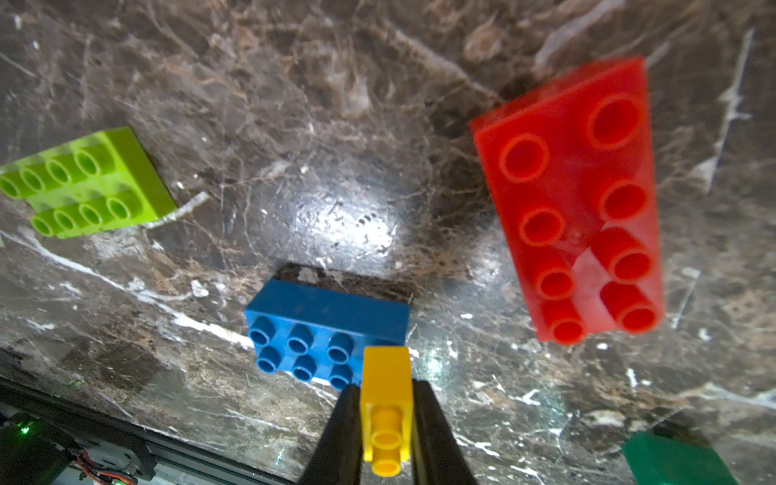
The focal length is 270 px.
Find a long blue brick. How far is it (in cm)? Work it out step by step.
Pixel: (311, 325)
Edges: (315, 377), (331, 290)
Size in the image = sqrt((331 - 315)**2 + (377 - 290)**2) = 88 px
Physical size ~ 3.5 cm
Distance = focal length * physical size / size in the image = 270 * 3.5 / 88 = 10.7 cm
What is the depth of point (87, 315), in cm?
17.0
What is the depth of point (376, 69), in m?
0.076
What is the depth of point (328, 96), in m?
0.082
